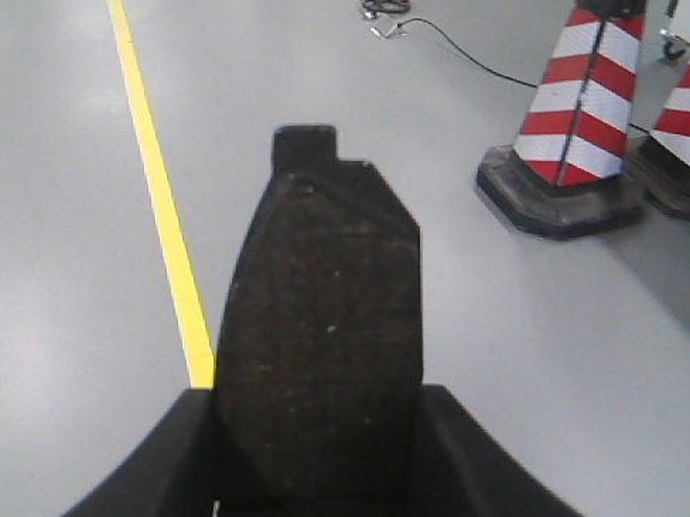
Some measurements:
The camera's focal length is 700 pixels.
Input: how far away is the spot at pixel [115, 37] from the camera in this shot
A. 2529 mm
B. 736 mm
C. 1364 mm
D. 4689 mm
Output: A
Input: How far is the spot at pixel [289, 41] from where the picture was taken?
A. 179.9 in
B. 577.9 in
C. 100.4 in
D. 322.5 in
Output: C
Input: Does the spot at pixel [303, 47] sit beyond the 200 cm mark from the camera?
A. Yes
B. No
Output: A
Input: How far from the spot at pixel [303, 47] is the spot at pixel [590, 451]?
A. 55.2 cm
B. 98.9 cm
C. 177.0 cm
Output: C
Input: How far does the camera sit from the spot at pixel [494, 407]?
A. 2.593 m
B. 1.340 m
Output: B
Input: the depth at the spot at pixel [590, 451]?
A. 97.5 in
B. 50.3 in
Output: B
